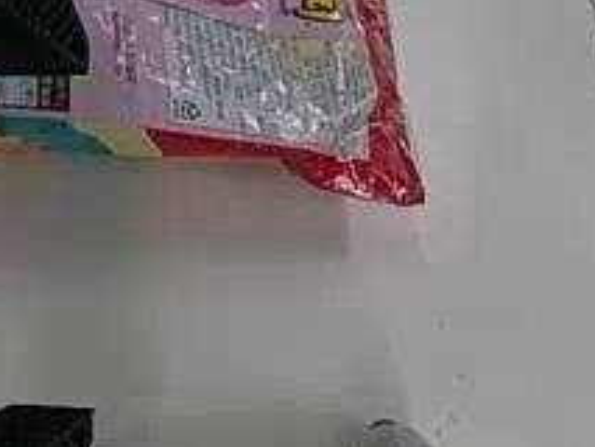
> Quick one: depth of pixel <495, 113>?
Close to 39.4 cm.
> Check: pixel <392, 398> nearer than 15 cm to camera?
No
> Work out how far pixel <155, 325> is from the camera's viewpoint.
It's roughly 25.3 cm from the lens.
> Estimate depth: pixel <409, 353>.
30.2 cm.
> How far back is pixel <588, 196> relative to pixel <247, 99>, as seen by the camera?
Close to 15.5 cm.
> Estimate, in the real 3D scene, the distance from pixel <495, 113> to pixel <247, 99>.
Approximately 20.9 cm.
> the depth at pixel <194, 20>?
Estimated at 25.4 cm.
